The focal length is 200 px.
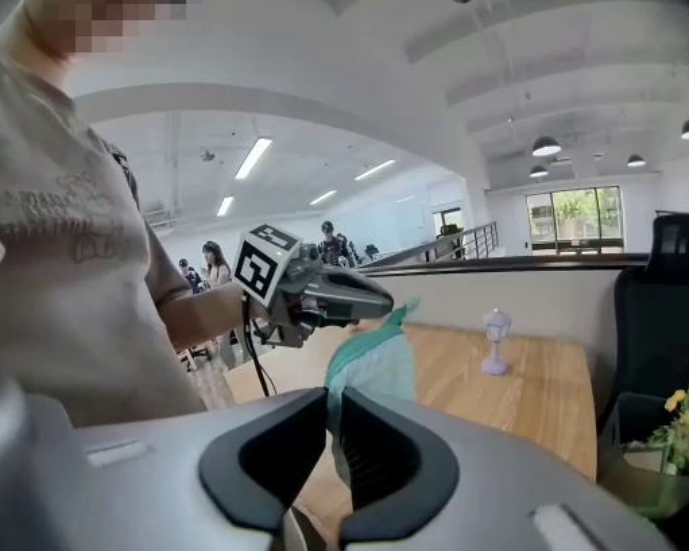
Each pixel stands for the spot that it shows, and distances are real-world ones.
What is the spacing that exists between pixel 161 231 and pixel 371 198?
6.33 metres

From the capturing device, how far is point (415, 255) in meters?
2.15

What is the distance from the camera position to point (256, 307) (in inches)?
10.56

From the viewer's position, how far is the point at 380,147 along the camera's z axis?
494.2 cm

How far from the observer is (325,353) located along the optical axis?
33.80 inches

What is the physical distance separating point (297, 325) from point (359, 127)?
76.91 inches

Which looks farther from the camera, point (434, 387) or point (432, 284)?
point (432, 284)

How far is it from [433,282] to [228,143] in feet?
14.05

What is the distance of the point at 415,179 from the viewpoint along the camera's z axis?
5.22 m

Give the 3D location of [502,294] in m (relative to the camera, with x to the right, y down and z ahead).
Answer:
(0.584, 0.060, 0.647)

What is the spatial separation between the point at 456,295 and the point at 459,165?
395.9 cm

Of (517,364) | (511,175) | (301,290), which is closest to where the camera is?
(301,290)

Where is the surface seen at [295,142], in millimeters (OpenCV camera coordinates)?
(-1007, -2861, 3910)

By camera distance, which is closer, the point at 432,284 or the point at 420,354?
the point at 420,354

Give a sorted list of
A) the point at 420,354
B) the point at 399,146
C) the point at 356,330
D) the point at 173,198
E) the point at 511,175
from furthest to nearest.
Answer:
the point at 511,175, the point at 173,198, the point at 399,146, the point at 356,330, the point at 420,354

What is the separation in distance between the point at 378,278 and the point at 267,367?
2.306 feet

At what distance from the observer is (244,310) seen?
0.27 metres

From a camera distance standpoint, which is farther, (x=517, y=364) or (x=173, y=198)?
(x=173, y=198)

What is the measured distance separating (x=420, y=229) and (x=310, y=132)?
143.91 inches

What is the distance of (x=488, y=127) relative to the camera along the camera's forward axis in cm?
380.0

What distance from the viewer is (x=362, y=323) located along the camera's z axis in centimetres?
108.8

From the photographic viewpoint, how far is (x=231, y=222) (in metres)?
5.99

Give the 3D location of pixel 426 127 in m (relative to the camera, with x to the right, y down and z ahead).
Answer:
(1.161, -2.115, 2.473)
